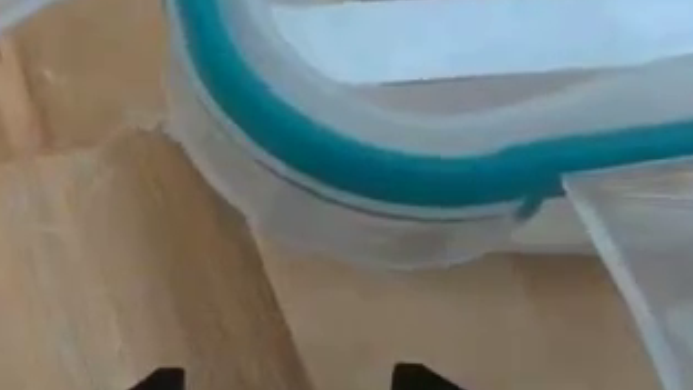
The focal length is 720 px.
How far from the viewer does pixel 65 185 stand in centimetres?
13.2

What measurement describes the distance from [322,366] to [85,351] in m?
0.042

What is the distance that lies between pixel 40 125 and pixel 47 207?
19mm

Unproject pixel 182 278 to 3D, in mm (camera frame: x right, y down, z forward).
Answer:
(-30, 15, 129)

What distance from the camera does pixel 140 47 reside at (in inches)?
6.00

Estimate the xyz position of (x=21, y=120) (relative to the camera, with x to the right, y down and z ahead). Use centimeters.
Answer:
(-6.5, -1.5, 13.7)

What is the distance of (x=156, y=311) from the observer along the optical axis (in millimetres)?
124

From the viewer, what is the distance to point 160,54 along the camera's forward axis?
15.3 centimetres

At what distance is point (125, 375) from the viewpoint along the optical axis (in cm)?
11.7

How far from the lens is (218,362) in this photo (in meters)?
0.123

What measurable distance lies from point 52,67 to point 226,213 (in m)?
0.049

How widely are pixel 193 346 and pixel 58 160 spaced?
0.046m

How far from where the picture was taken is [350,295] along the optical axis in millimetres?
135

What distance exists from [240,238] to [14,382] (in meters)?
0.049

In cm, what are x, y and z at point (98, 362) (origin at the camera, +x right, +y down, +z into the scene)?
(-4.3, 2.8, 11.7)

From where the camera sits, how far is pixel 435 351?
5.25 inches

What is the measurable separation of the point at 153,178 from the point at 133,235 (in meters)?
0.013

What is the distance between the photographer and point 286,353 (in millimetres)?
127
